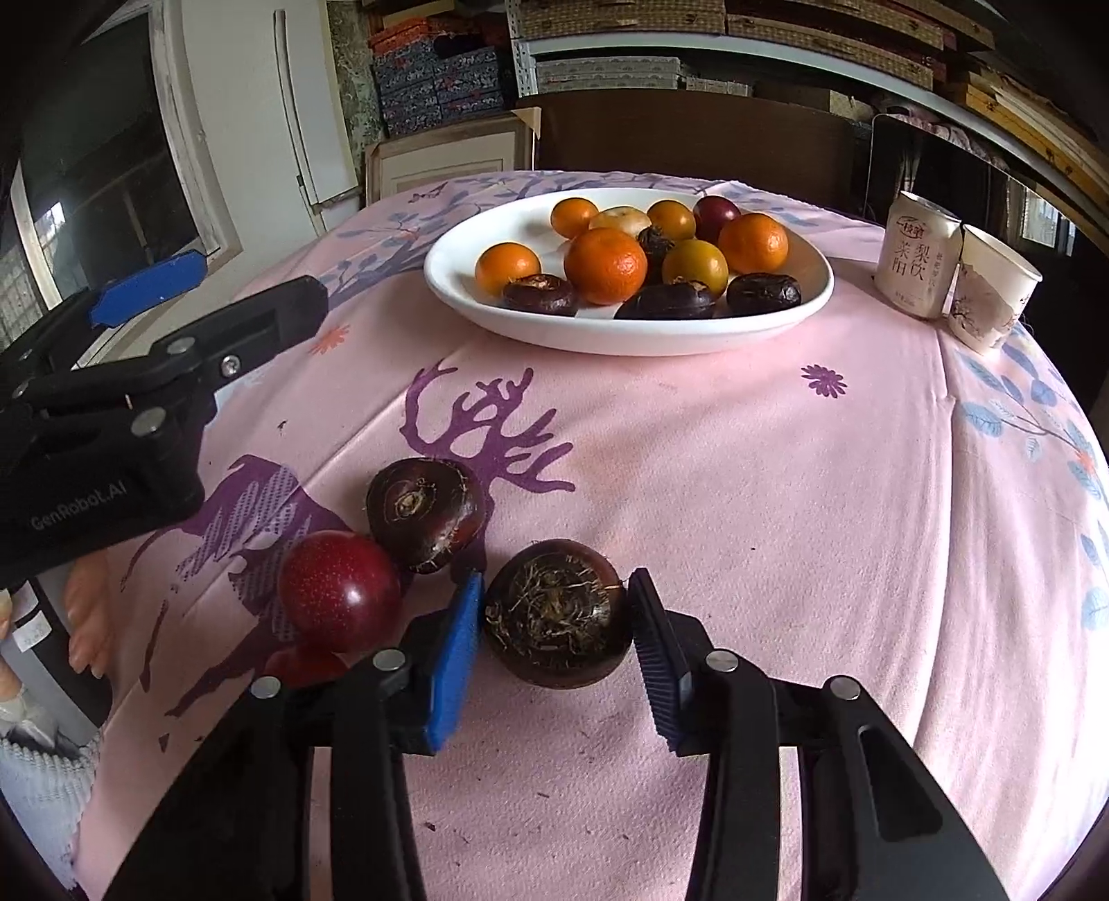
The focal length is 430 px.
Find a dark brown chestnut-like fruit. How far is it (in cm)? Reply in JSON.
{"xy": [556, 617], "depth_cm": 10.2}
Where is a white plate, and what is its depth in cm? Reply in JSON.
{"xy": [521, 220], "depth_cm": 30.3}
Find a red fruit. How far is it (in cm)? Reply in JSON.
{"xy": [337, 583], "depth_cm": 10.4}
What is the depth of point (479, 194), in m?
0.443
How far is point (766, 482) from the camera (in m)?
0.149
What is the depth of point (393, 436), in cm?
18.6
